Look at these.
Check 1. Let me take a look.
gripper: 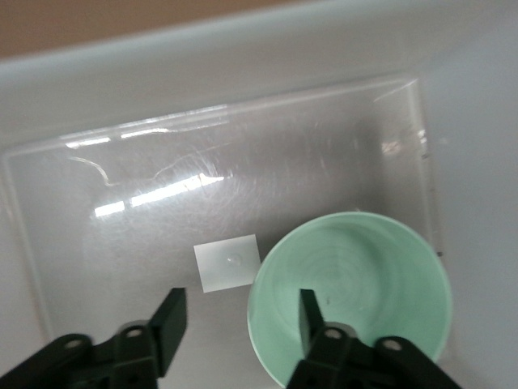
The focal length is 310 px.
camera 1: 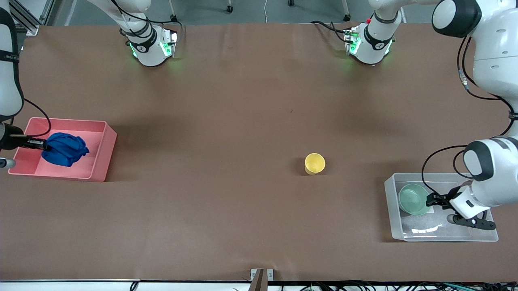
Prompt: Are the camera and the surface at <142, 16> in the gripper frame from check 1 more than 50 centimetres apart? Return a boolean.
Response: False

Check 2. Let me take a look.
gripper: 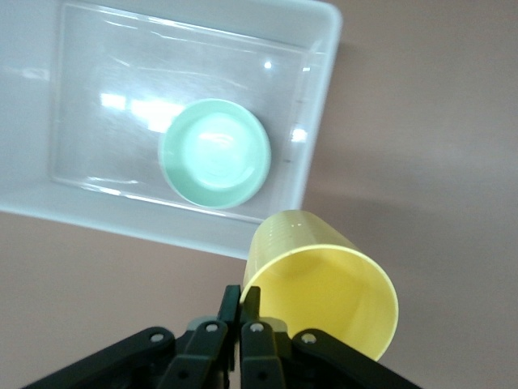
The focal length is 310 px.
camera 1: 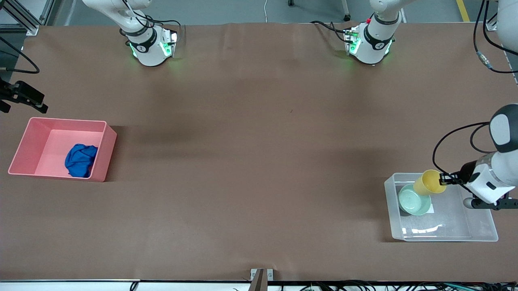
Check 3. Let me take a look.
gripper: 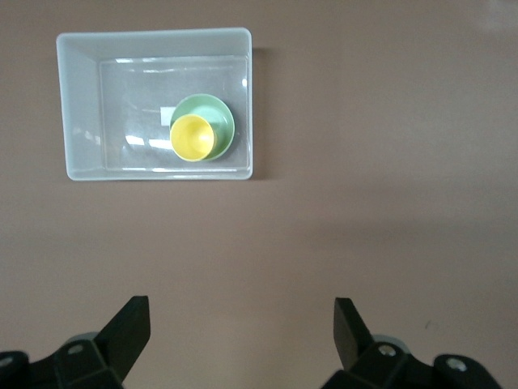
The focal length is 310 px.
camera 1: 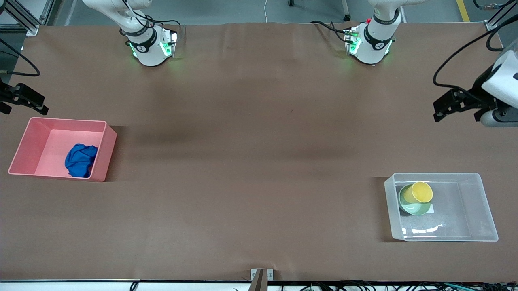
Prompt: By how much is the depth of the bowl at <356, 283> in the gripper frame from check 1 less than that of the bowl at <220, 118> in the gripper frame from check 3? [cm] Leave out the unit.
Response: 37.0

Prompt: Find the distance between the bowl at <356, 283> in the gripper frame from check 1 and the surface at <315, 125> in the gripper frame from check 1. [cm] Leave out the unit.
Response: 12.0

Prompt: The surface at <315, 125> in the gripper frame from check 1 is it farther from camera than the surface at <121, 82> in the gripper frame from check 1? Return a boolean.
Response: True

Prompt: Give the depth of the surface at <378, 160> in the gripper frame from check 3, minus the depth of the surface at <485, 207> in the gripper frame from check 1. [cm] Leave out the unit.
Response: 42.7

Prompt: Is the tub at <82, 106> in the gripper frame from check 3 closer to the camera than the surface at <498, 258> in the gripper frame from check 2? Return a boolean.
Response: False

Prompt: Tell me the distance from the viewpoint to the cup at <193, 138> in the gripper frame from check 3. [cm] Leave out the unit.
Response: 55.2

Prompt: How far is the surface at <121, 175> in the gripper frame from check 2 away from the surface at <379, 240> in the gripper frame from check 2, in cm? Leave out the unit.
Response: 34.3

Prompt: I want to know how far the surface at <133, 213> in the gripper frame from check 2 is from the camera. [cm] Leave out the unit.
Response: 37.0

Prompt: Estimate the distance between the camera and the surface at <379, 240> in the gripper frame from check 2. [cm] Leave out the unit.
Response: 40.8

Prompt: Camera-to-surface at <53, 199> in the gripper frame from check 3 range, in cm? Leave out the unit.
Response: 64.4

